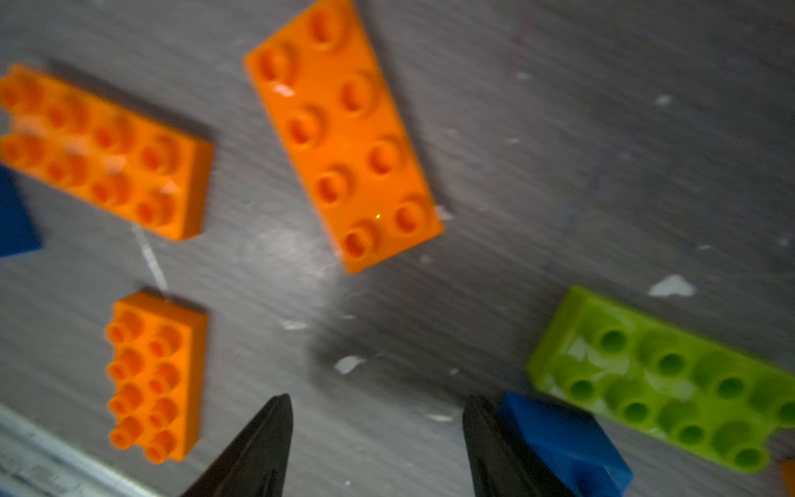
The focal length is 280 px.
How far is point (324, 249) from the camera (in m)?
0.093
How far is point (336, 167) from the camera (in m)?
0.077
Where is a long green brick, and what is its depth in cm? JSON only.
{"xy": [663, 378], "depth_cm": 7.8}
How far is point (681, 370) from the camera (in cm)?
7.6
